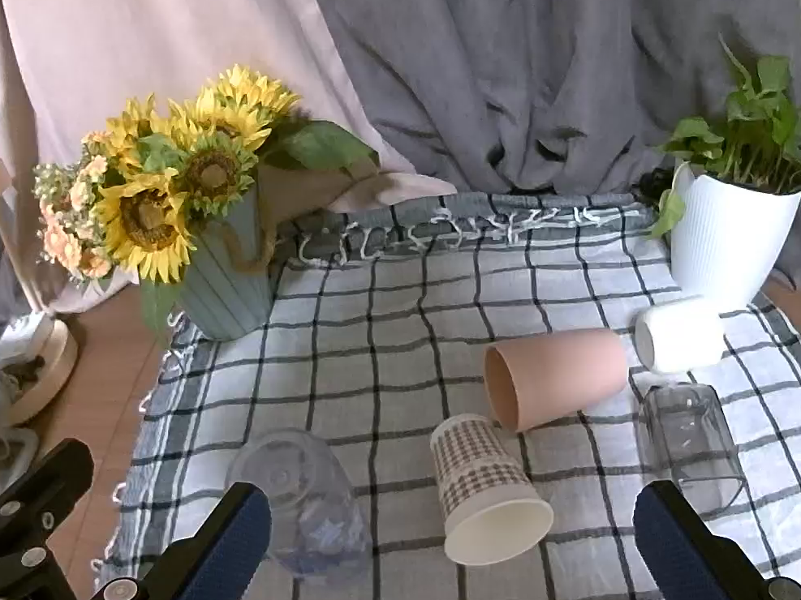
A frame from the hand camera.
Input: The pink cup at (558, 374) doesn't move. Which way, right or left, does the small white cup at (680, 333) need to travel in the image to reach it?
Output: left
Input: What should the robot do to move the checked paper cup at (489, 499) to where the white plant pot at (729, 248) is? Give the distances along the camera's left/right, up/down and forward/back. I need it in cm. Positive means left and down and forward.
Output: (-25.2, -19.1, 13.9)
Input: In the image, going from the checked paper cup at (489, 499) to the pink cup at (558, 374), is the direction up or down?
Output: up
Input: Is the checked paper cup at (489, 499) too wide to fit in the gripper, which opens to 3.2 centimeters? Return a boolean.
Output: true
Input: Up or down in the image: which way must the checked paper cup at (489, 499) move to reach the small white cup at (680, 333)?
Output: up
